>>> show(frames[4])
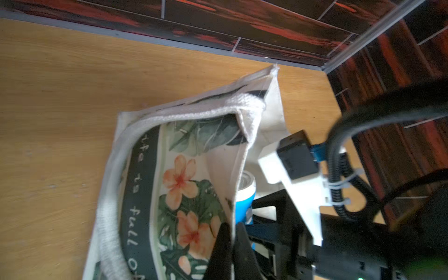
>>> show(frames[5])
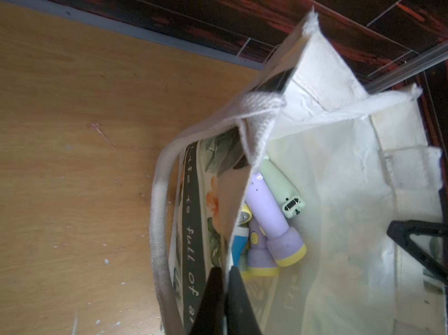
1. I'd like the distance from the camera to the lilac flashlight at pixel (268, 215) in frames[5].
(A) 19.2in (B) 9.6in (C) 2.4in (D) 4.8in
B
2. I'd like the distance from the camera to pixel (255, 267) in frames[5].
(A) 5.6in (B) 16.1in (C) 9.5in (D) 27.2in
C
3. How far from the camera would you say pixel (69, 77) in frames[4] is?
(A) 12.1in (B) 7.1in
A
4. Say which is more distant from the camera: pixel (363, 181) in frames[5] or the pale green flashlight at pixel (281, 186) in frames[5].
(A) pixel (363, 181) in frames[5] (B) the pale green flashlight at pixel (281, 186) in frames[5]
B
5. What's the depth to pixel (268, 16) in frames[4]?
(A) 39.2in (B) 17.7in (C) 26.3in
B
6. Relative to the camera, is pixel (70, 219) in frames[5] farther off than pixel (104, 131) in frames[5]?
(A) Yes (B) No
B
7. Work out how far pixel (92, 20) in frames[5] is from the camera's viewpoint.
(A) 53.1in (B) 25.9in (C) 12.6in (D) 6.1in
C
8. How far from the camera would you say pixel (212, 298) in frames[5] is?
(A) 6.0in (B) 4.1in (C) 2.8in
C
